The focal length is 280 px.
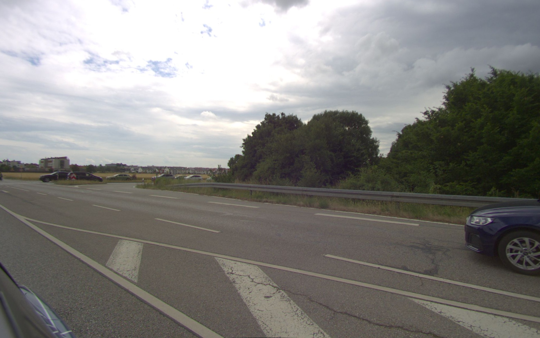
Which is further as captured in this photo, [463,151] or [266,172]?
[266,172]

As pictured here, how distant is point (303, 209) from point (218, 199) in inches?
236

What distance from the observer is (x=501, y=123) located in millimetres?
12336

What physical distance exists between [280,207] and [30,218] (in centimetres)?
868

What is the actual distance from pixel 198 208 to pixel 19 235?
5782mm

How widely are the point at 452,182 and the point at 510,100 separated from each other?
4218 millimetres

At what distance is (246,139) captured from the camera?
37777 millimetres

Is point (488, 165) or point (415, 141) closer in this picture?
point (488, 165)

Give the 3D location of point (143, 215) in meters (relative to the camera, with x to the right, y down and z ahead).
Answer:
(-4.15, 1.57, 9.53)

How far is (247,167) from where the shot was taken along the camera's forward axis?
31.1 m

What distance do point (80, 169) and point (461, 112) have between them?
124 feet

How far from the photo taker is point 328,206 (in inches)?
425

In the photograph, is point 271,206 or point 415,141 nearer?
point 271,206

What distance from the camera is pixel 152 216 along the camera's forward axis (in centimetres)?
934

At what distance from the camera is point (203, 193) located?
1817 cm

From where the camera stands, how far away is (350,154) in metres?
23.8

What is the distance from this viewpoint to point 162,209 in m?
11.0

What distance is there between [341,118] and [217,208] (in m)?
25.0

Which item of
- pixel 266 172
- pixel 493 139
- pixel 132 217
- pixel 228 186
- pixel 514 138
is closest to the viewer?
pixel 132 217

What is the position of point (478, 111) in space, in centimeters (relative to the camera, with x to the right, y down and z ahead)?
(977, -253, 1290)

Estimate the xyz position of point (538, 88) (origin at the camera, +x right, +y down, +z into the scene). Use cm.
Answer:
(1225, -345, 1263)

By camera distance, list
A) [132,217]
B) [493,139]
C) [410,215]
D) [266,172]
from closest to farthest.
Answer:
[410,215]
[132,217]
[493,139]
[266,172]

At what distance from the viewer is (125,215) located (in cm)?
964
